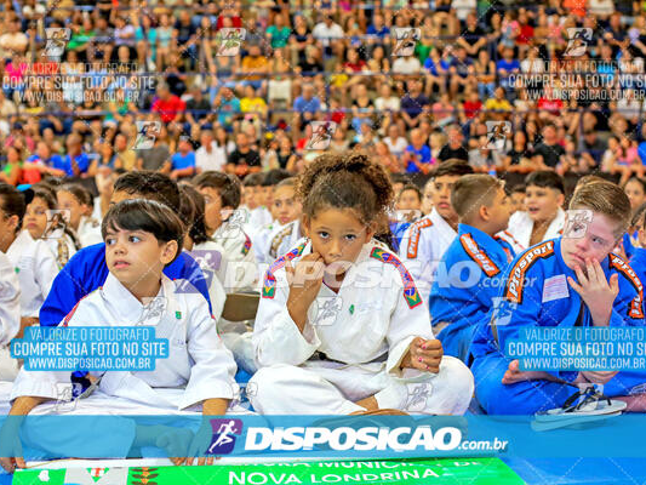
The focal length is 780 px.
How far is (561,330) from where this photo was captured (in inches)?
89.0

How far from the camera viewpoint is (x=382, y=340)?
217cm

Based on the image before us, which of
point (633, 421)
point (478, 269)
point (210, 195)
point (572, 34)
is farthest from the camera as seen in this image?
point (572, 34)

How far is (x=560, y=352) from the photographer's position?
224cm

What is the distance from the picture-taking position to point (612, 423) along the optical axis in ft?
7.34

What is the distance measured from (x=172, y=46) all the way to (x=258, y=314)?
5620 millimetres

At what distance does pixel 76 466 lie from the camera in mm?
1792

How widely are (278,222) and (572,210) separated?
221 centimetres

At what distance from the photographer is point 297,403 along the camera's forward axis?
200 centimetres

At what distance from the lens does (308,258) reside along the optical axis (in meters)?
2.10

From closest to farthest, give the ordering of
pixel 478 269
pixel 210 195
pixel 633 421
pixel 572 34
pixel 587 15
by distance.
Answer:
pixel 633 421
pixel 478 269
pixel 210 195
pixel 572 34
pixel 587 15

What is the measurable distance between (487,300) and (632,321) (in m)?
0.57

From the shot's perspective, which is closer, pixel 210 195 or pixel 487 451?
pixel 487 451

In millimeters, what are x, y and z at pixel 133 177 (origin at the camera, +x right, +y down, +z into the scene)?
(-621, -213, 2566)

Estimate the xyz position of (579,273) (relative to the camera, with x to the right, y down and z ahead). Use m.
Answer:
(0.74, 0.09, 2.24)

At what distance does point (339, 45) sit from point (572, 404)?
555cm

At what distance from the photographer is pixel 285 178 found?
14.4 feet

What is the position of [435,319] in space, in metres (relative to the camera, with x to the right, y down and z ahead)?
(0.42, 0.29, 2.92)

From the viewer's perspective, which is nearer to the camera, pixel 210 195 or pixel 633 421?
pixel 633 421

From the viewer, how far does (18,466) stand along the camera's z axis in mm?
1800

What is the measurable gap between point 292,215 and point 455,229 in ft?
3.09

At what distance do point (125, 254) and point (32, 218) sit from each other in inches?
67.0

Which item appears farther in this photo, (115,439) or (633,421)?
(633,421)
